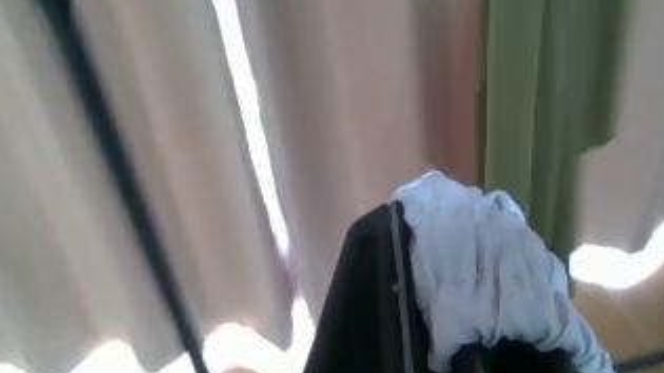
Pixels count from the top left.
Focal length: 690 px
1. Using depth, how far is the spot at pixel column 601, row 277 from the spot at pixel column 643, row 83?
Approx. 13.9 inches.
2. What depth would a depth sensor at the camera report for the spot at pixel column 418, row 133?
Approx. 33.4 inches.
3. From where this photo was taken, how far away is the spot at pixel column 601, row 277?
Approx. 41.3 inches.
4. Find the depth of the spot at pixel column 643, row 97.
Approx. 33.0 inches.
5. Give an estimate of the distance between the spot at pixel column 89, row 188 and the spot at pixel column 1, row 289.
Approx. 8.0 inches.
